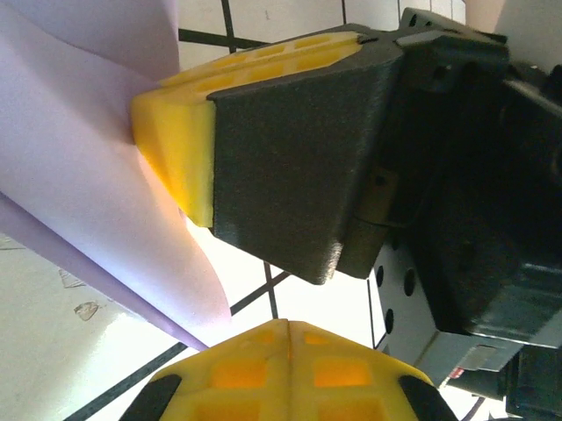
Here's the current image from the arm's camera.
What's the depth of the sheet located at (97, 194) in this frame?
Answer:
9.3 cm.
What distance separates the surface at (445, 274) from the camera?
Answer:
7.4 cm.
What depth would a depth sensor at the camera report for the surface at (85, 288)?
Answer:
9.1 cm.
From where this photo was taken, how far away is the surface at (81, 74)?
Answer:
8.9 cm.
Is the separation between the surface at (86, 256) and the camera under 20 cm? (Y/N)
Answer:
Y.
